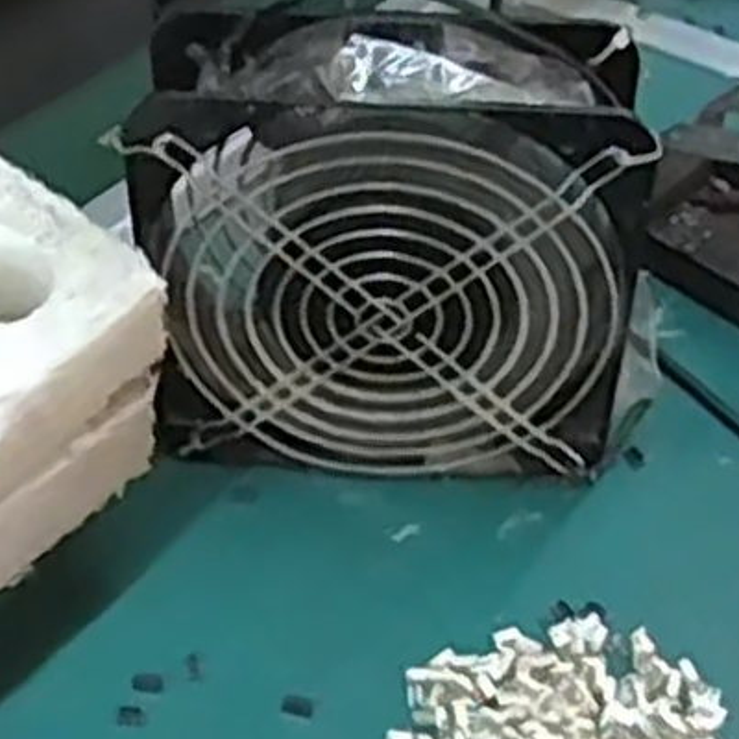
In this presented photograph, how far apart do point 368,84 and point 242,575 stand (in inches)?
6.52

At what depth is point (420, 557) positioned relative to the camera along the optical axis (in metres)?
0.436

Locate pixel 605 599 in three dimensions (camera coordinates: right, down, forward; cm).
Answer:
(7.3, 7.0, 41.9)

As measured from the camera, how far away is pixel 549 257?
38.6 centimetres

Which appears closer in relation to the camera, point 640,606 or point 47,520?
point 47,520

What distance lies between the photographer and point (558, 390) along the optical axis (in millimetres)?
422

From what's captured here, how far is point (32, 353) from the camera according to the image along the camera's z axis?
0.332 m

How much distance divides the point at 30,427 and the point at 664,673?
19.6 cm

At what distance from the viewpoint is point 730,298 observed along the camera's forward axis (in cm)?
51.1

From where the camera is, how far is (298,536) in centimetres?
44.4

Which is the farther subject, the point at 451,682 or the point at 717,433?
the point at 717,433

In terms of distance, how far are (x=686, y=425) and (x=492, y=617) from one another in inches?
4.35

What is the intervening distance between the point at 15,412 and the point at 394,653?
0.144 m

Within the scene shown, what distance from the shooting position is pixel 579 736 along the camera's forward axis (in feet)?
1.263

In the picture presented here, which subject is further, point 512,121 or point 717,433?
point 717,433

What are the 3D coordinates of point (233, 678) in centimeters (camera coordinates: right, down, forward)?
(-4.0, 9.0, 40.4)

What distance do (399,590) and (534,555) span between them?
1.79 inches

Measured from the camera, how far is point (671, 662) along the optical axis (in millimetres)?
403

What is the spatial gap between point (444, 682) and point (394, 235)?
13.1 cm

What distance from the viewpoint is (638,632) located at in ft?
1.345

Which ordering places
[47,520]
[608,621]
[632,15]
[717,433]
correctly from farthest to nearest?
1. [632,15]
2. [717,433]
3. [608,621]
4. [47,520]

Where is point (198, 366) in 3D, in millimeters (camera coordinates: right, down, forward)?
(-55, -1, 428)

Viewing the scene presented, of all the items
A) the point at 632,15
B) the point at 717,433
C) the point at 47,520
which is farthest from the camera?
the point at 632,15
